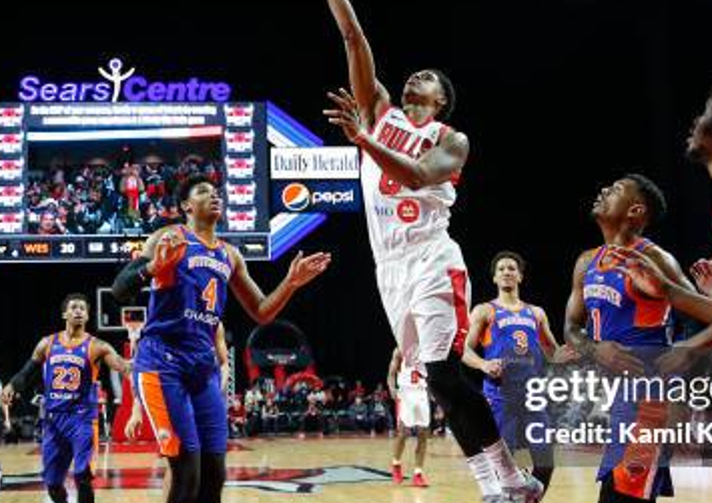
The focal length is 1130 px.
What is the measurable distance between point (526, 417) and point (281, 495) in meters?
2.40

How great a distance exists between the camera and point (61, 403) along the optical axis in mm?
7579

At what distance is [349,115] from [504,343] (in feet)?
12.9

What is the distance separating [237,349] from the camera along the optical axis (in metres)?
24.6

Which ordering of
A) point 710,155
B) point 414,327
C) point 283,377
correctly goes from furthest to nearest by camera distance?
1. point 283,377
2. point 414,327
3. point 710,155

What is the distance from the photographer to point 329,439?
21.5 metres

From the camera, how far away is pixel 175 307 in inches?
205

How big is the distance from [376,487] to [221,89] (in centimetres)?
1179

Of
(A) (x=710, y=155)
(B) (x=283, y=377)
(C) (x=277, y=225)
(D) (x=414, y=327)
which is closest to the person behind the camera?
(A) (x=710, y=155)

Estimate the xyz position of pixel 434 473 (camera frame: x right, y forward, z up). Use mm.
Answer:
(908, 13112, -2584)

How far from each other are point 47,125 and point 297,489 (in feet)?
33.7

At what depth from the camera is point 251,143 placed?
62.8ft

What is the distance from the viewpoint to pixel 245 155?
1911cm

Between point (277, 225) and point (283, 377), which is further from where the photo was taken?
point (283, 377)

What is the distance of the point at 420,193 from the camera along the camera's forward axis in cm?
462

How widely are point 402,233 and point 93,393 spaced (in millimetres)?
3773

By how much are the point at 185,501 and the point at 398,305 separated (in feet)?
4.35

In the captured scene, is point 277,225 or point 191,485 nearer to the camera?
point 191,485

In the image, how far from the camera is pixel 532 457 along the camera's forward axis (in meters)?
14.1

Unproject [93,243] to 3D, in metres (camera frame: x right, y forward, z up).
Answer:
(-4.35, 18.93, 0.13)

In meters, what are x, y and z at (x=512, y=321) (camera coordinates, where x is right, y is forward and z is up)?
(1.08, 7.78, -0.48)

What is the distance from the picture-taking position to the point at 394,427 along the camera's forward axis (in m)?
23.6

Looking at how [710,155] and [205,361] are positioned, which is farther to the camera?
[205,361]
